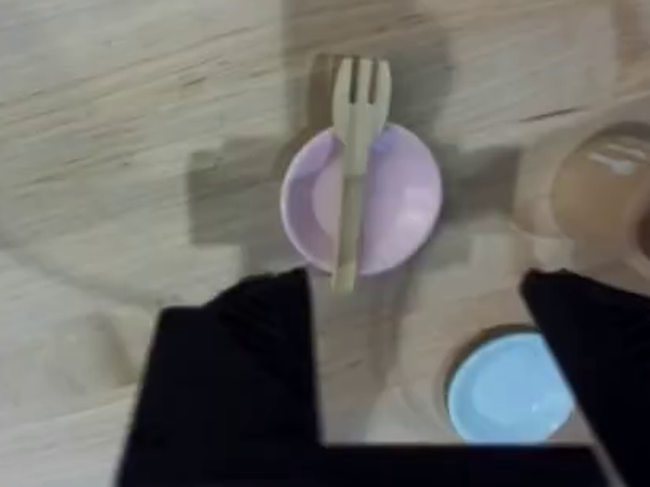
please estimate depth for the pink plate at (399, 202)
29.3 centimetres
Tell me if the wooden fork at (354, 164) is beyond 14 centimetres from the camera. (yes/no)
yes
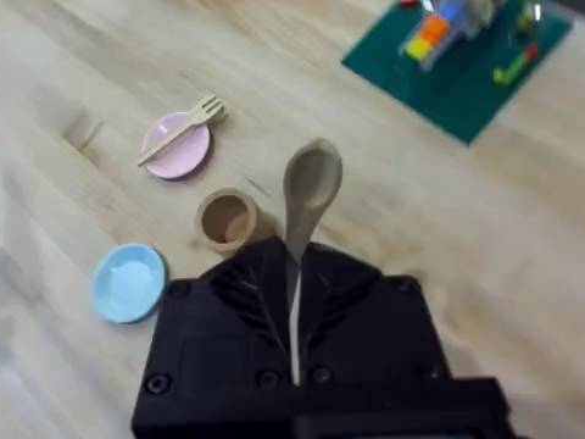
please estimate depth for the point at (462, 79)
43.3 centimetres
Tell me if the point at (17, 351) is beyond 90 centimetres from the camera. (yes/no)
no
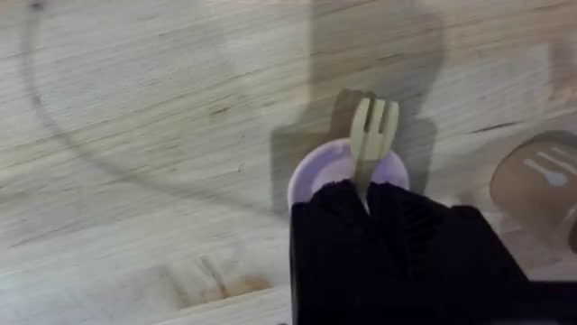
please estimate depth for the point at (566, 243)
18.2 centimetres
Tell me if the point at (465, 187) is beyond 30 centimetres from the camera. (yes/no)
no
